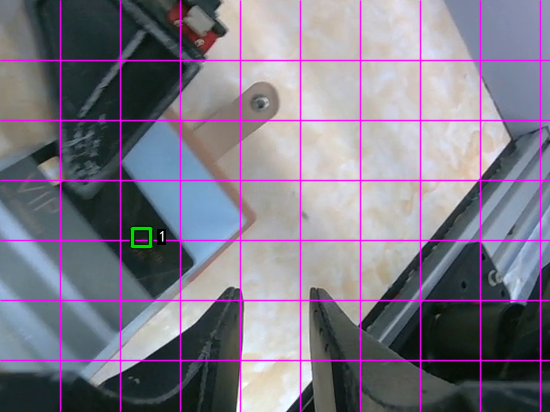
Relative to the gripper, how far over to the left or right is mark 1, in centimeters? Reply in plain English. Just about 6.6 centimeters to the left.
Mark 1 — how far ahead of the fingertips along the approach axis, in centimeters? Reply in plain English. Approx. 6.0 centimeters.
